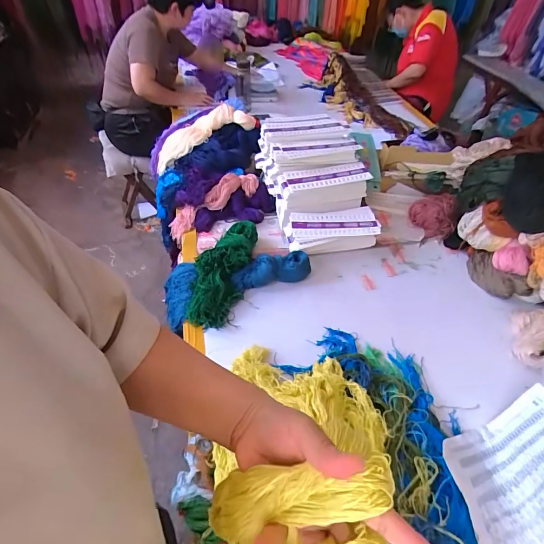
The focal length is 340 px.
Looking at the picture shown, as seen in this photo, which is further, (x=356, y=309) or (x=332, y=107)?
(x=332, y=107)

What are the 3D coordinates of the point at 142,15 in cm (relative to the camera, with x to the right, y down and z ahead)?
(-60.5, -119.6, 160.7)

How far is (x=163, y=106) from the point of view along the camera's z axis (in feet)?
5.527

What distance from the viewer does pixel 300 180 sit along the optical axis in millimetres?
1003

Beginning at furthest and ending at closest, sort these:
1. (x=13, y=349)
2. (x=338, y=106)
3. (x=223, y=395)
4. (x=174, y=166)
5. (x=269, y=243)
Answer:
(x=338, y=106), (x=174, y=166), (x=269, y=243), (x=223, y=395), (x=13, y=349)

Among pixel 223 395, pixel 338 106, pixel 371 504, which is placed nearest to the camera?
pixel 371 504

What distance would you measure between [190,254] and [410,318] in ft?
2.100

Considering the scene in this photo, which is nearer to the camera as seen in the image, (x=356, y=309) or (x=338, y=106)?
(x=356, y=309)

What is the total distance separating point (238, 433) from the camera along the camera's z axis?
0.323 m

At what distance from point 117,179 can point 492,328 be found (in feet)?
7.665

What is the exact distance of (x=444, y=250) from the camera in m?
1.066

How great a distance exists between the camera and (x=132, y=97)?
1659 millimetres

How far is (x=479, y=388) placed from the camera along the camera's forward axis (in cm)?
74.9

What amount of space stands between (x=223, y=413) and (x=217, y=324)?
0.492 meters

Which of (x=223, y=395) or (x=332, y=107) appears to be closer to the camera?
(x=223, y=395)

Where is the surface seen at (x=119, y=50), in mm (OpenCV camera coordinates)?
(-729, -1057, 1643)

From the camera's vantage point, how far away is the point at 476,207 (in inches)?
39.18

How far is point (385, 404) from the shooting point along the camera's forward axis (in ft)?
2.219

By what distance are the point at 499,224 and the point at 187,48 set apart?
6.185 ft

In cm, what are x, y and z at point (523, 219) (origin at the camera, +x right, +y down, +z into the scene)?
(63.9, -13.3, 87.4)

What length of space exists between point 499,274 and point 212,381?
90.5cm

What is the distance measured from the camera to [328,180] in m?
1.002

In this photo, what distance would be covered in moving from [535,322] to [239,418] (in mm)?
806
